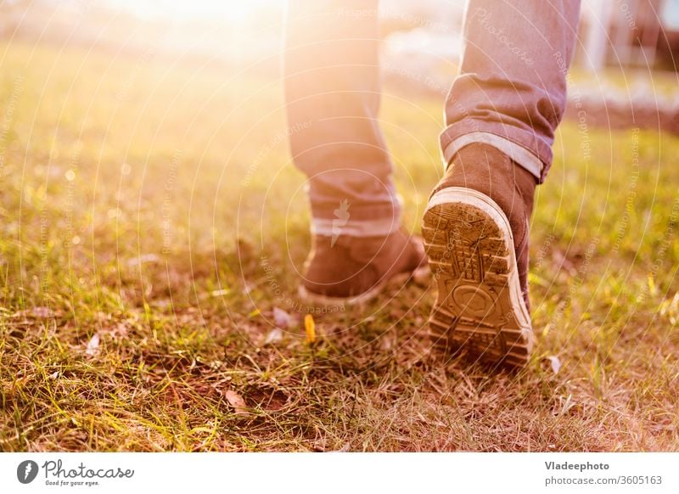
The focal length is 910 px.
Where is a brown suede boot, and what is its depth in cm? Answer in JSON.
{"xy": [481, 255], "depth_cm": 107.0}
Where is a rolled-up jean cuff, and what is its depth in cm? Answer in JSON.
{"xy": [505, 144], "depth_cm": 108.7}
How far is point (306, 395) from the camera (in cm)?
113.1
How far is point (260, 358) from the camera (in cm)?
119.7
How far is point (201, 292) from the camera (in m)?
1.339
